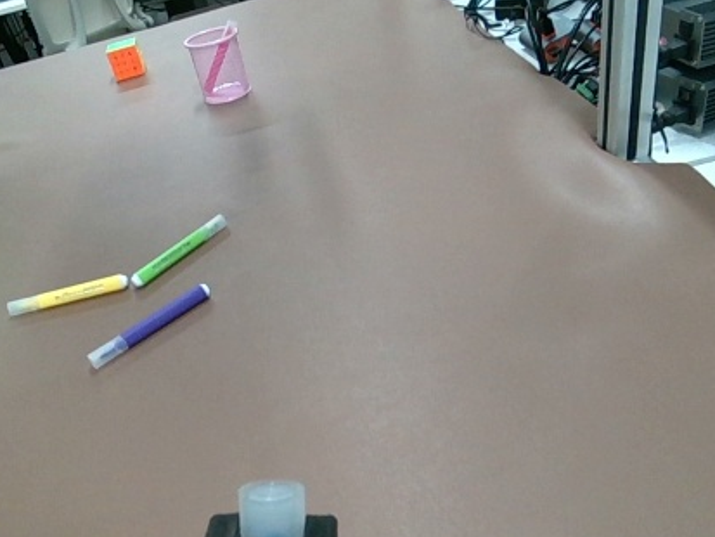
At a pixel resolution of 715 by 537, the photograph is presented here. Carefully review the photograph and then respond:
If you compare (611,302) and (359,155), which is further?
(359,155)

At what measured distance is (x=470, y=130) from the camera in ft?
2.849

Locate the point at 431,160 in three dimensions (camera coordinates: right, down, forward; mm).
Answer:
(88, -128, 819)

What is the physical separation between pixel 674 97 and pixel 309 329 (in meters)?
0.495

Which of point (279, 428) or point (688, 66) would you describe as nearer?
point (279, 428)

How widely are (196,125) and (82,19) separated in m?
1.720

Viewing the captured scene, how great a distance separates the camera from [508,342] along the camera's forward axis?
21.10 inches

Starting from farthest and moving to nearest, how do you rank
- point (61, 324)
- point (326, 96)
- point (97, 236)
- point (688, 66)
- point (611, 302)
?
point (326, 96), point (97, 236), point (688, 66), point (61, 324), point (611, 302)

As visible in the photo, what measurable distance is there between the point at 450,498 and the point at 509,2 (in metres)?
0.984

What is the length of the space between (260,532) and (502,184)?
0.640m

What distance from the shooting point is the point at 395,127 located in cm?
91.4

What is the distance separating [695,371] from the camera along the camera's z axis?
0.481 meters

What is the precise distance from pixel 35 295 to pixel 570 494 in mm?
586

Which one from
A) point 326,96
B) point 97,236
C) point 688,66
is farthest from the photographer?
point 326,96

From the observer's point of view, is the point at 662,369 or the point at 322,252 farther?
the point at 322,252

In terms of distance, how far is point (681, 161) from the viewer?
2.369 ft

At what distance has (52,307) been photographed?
0.692 metres

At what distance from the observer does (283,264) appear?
26.96 inches

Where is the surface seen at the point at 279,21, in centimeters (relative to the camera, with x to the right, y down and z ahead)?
(-17.2, -53.7, 148.4)

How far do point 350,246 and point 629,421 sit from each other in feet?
1.078

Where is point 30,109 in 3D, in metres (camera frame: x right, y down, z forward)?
(-0.646, -0.312, 1.299)

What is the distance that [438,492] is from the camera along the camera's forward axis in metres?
0.430

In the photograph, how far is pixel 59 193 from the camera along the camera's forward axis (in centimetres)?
94.0
